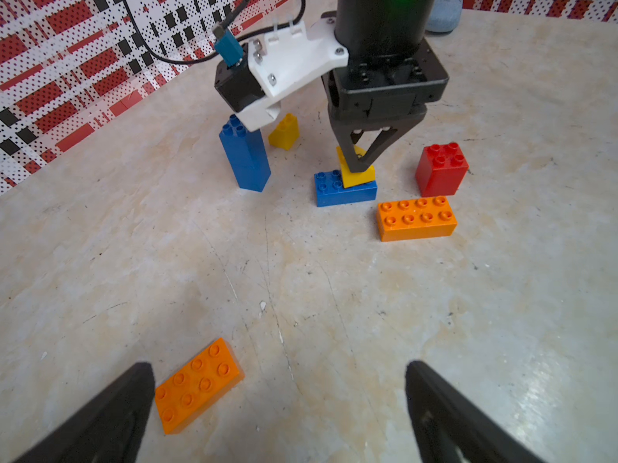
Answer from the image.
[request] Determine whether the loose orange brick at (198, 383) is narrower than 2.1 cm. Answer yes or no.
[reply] No.
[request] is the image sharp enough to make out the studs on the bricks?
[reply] Yes, the studs are clearly visible on several of the bricks.
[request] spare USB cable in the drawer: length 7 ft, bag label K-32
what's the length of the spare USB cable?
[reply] 7 ft
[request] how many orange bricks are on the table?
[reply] There are two orange bricks.
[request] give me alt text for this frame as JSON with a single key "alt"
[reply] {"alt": "Wrist camera view of a black gripper over colorful toy bricks on a worn, pale surface, with a red, black and white checked cloth behind"}
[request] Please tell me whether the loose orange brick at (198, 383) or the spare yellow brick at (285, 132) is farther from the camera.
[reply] spare yellow brick
